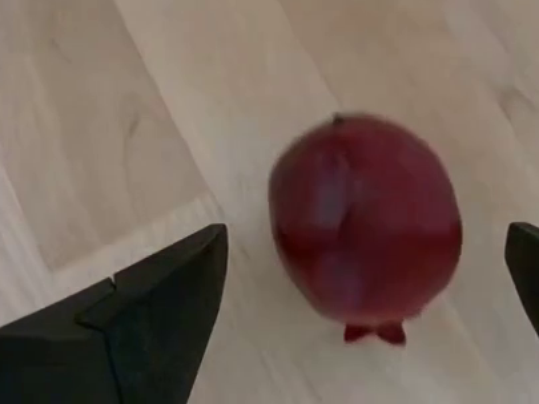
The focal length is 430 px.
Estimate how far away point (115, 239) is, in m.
0.119
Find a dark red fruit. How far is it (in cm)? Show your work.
Position in the image: (362, 196)
Edges: (293, 143), (434, 294)
Apparent size = √((434 - 293)² + (294 - 143)²) = 207 px
True size ≈ 4.4 cm
Distance = focal length × true size / apparent size = 430 × 4.4 / 207 = 9.1 cm
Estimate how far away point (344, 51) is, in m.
0.138
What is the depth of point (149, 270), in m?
0.078
